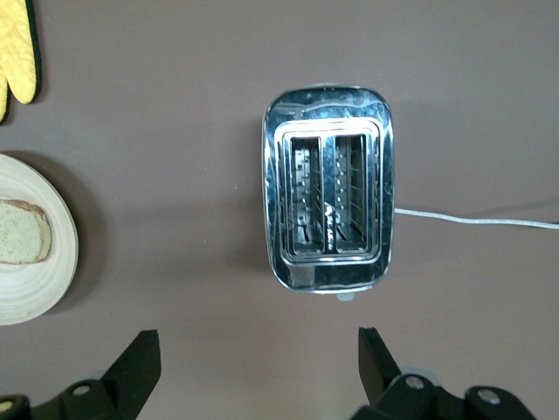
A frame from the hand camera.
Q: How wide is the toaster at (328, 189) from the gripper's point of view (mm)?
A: 153 mm
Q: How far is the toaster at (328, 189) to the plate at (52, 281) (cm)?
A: 51.3 cm
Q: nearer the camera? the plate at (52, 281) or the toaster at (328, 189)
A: the toaster
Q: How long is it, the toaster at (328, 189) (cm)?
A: 25.2 cm
